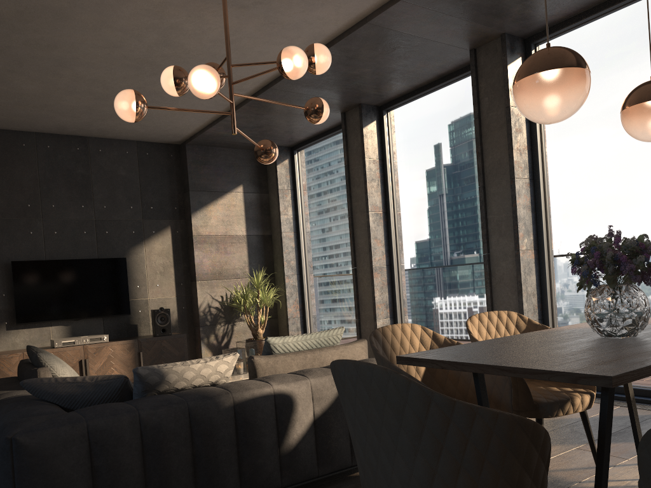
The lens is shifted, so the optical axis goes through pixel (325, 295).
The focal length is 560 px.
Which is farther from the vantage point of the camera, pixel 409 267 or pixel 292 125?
pixel 292 125

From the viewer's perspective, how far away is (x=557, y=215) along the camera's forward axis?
15.4ft

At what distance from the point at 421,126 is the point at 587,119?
184 centimetres

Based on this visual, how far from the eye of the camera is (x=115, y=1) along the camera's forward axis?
12.5 ft

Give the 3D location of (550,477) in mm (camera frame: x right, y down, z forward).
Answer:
(1120, 905, 2789)

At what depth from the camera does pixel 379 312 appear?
6277 millimetres

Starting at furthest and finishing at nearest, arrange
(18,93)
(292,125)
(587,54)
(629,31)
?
(292,125) > (18,93) > (587,54) > (629,31)

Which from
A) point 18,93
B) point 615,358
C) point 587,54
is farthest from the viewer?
point 18,93

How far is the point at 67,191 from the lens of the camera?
6726 mm

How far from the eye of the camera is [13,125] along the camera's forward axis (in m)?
6.26

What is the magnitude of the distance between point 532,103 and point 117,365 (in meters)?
5.80

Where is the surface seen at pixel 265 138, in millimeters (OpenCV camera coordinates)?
(-788, -2062, 7360)

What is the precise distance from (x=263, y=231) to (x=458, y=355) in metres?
6.38

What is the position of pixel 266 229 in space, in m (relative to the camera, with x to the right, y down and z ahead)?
(-0.85, -0.94, 8.04)

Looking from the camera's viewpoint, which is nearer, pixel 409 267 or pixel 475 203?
pixel 475 203

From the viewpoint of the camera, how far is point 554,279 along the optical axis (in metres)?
4.76

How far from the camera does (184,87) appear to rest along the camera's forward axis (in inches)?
143

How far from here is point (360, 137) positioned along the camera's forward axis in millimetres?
6302

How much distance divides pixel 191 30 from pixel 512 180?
283 centimetres

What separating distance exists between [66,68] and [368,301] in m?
3.73

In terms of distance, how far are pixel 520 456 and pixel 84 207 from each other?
660 cm

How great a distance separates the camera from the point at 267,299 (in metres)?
7.28

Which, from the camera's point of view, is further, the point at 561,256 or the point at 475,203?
the point at 475,203
